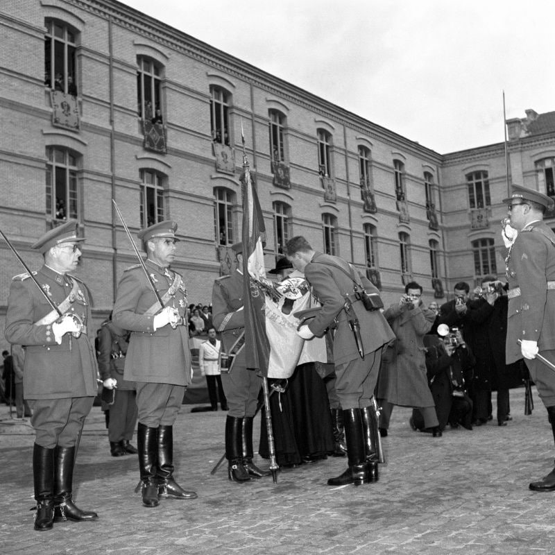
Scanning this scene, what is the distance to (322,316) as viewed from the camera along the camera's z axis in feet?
18.5

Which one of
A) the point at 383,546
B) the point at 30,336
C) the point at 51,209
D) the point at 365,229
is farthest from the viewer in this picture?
the point at 365,229

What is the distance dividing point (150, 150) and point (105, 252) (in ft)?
11.9

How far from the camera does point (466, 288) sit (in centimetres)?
1002

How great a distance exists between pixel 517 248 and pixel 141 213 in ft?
54.2

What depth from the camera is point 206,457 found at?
299 inches

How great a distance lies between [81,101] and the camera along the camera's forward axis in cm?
1892

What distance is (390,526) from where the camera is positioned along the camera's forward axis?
414 centimetres

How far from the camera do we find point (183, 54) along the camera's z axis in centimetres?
2222

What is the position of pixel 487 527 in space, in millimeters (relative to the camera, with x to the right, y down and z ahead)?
(1197, 1426, 4027)

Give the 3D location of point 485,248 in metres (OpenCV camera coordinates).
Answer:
(10.31, -1.43, 35.03)

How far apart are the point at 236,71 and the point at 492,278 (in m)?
16.7

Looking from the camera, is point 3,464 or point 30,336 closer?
point 30,336

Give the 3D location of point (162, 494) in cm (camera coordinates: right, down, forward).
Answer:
(-85, 160, 520)

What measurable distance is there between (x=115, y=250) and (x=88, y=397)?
579 inches

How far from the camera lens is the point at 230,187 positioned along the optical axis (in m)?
23.1

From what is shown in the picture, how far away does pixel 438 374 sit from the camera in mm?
9148

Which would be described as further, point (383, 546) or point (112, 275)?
point (112, 275)

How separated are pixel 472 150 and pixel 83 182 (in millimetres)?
23128

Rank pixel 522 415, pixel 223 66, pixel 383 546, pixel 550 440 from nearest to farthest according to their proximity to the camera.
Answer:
1. pixel 383 546
2. pixel 550 440
3. pixel 522 415
4. pixel 223 66

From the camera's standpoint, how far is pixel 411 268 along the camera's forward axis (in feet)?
108

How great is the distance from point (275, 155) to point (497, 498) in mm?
21663
